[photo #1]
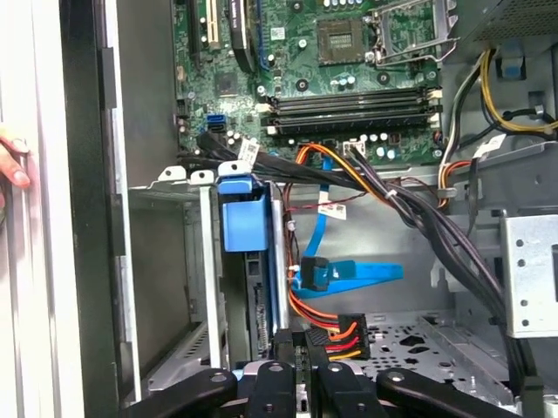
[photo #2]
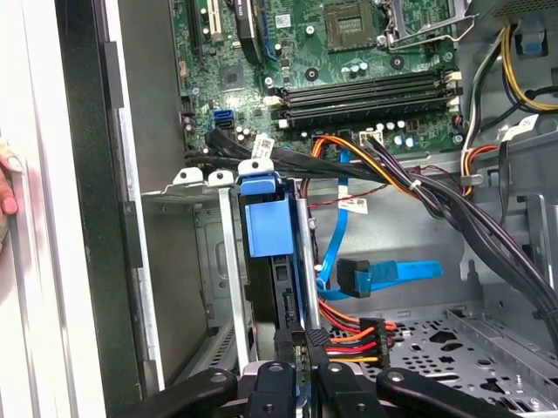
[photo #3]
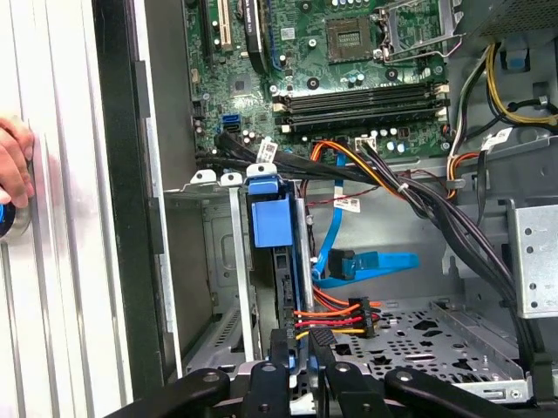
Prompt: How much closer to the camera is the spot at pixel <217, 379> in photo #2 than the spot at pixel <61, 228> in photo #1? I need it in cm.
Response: 25cm

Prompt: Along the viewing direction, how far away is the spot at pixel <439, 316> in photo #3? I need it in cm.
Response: 31cm

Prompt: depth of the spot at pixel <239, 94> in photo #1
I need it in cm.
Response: 32cm

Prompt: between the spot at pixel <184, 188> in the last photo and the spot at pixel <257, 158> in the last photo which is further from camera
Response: the spot at pixel <257, 158> in the last photo

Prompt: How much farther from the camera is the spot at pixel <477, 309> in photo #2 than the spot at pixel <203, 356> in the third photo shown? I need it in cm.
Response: 7cm

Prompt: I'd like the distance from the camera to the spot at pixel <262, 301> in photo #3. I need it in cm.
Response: 20cm

